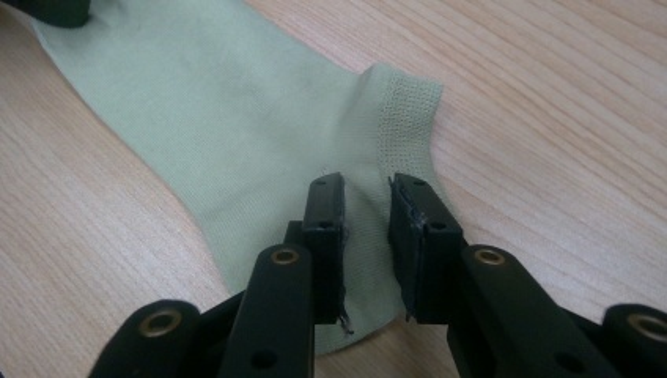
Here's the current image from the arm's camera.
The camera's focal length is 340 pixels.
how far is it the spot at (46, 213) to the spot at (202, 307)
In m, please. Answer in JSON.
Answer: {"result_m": 0.068}
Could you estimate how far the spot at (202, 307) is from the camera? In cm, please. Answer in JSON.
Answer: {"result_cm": 10.7}
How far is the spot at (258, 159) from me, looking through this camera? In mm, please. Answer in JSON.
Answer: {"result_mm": 114}
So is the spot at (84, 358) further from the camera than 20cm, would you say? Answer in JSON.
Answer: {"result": false}
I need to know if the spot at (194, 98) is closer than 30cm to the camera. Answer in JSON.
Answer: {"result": true}
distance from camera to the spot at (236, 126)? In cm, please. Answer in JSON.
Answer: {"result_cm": 12.5}
